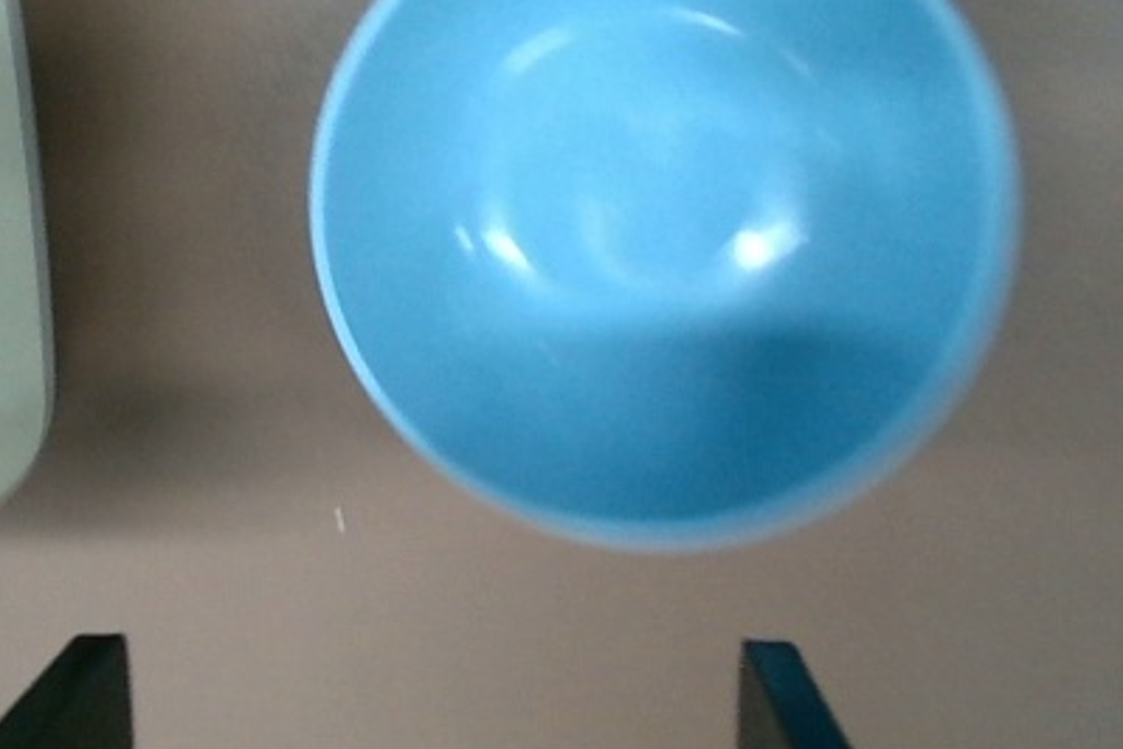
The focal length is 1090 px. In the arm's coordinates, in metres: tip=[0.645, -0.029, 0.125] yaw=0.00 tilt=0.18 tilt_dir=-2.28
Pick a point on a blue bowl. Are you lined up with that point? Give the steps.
Blue bowl: pixel (668, 198)
Where the gripper would land: (514, 443)
Offset right in the picture ≈ 0.037 m
Offset up in the picture ≈ 0.063 m
Picture right, in the arm's axes = (cos(yaw), sin(yaw)) = (cos(0.00), sin(0.00)) = (1.000, 0.000)
Picture up, in the arm's axes = (-sin(yaw), cos(yaw)) = (0.000, 1.000)
Move = offset right × picture right + offset up × picture up = 0.037 × (1.000, 0.000) + 0.063 × (0.000, 1.000) = (0.037, 0.063) m
New position = tip + move = (0.645, -0.029) + (0.037, 0.063) = (0.682, 0.034) m
Length of the move = √(0.037² + 0.063²) = 0.073 m
Lined up (within 0.02 m)? 0.073 ≥ 0.02, so no
